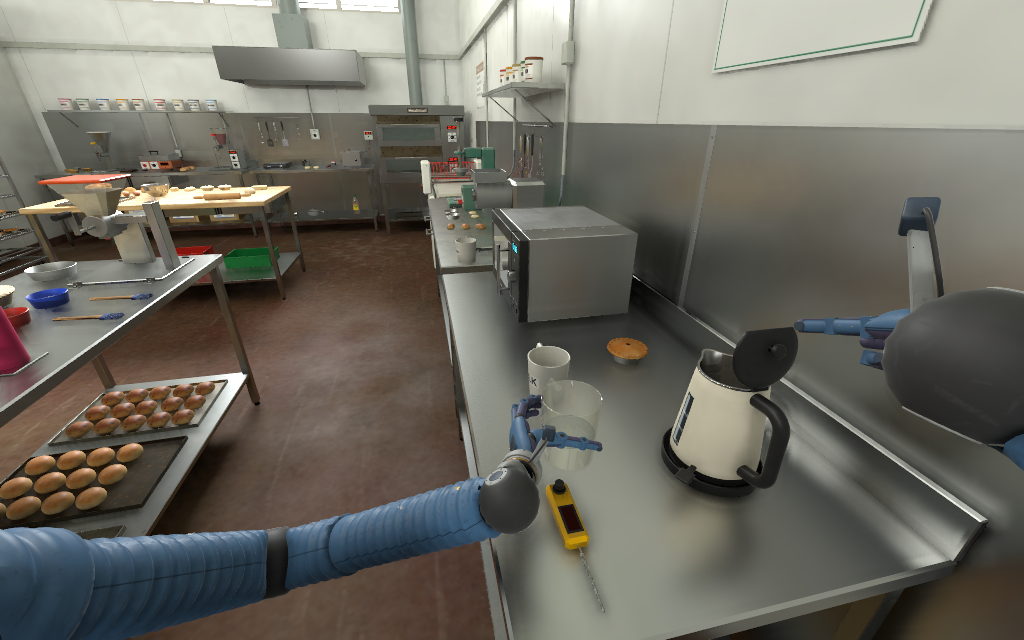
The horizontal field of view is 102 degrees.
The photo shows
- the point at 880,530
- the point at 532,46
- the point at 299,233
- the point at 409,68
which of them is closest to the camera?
the point at 880,530

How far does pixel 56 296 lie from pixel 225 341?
5.744ft

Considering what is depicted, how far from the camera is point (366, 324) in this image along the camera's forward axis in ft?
11.22

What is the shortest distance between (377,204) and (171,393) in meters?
5.01

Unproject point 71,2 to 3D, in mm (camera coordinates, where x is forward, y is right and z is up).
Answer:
(5030, -5306, 3824)

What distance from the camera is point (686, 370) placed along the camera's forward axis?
1.13 m

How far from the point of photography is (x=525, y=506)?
0.56 m

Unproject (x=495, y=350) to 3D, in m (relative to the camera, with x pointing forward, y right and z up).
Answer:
(1.227, -0.048, -0.090)

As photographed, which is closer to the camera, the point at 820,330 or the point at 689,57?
the point at 820,330

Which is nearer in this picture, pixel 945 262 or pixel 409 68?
pixel 945 262

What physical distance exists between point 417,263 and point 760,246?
14.010 feet

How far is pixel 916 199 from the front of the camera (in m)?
0.28

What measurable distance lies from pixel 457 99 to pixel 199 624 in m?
6.59

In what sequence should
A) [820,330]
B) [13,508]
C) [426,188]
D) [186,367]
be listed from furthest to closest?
[426,188]
[186,367]
[13,508]
[820,330]

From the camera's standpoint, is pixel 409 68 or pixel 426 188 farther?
pixel 409 68

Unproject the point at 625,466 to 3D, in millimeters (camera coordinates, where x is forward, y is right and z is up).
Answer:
(817, 222, -287)

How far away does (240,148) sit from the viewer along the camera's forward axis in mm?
6009

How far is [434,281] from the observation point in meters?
4.33

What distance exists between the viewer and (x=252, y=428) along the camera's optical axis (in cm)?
226.6

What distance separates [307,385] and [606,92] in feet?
7.67

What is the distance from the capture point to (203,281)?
369.5cm

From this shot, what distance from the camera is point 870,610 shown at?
2.388ft

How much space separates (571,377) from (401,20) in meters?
6.57
